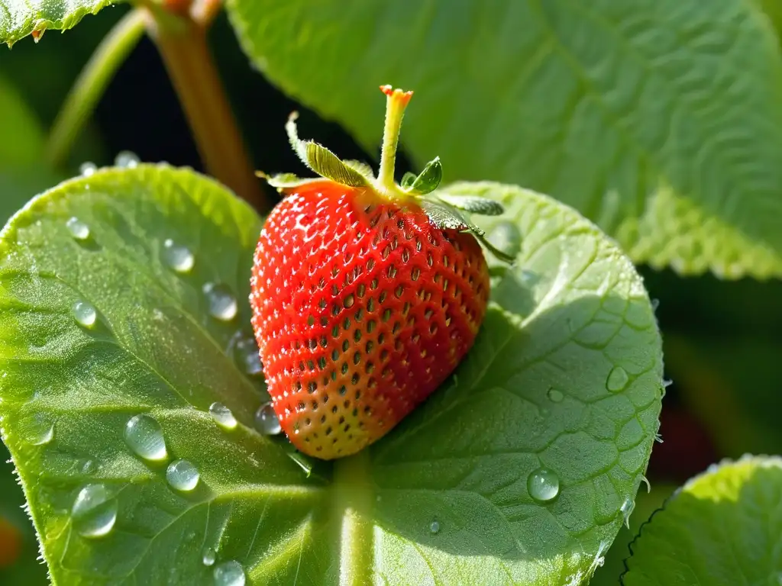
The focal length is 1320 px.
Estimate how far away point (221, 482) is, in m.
0.16
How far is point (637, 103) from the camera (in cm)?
21.4
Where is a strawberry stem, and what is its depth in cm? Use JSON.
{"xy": [392, 133], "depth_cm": 16.5}
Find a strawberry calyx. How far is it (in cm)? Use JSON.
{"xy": [385, 179], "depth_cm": 16.5}
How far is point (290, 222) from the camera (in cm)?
16.6
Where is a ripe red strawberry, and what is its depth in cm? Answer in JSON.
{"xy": [360, 299], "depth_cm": 16.1}
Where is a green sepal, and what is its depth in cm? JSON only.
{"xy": [458, 223], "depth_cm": 16.2}
